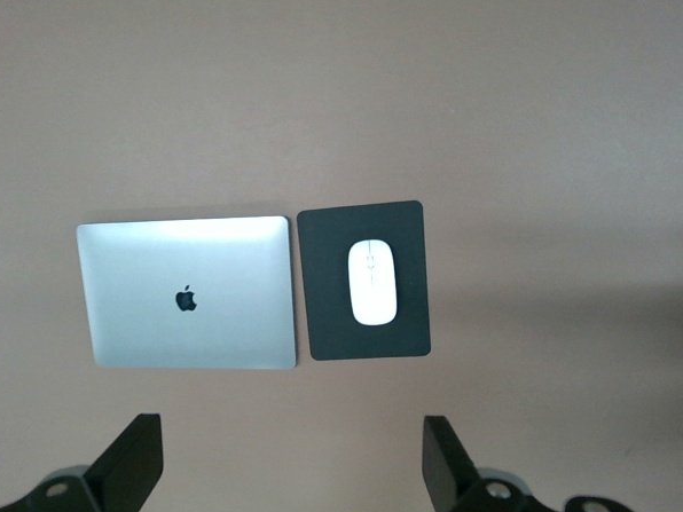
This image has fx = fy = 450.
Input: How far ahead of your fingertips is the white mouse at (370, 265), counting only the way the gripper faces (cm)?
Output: 40.9 cm.
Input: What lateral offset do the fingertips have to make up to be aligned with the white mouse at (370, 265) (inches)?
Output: Right by 2.9 in.
